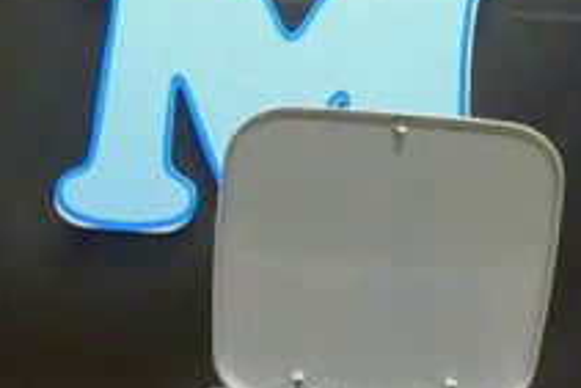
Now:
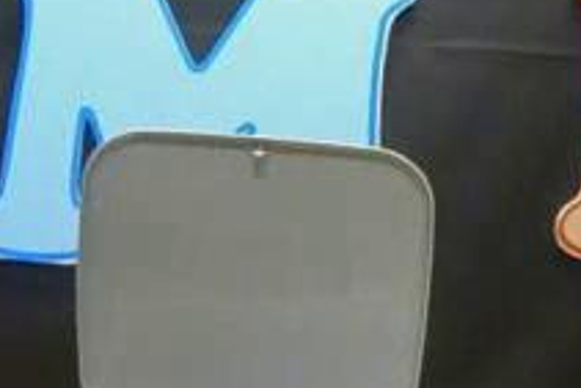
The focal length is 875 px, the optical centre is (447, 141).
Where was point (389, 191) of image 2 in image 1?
[522, 164]
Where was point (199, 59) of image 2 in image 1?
[292, 28]
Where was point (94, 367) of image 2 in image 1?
[227, 338]
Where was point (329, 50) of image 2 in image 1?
[419, 21]
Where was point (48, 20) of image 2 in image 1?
out of view
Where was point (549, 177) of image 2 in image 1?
out of view
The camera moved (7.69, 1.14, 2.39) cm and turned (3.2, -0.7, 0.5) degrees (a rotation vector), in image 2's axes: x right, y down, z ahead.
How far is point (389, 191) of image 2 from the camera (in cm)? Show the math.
Same point in image 1: (522, 164)
Lens distortion: too large to triangulate
Depth ≈ 45.9 cm
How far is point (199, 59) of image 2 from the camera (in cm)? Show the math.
Same point in image 1: (292, 28)
Lens distortion: too large to triangulate
Depth ≈ 65.4 cm
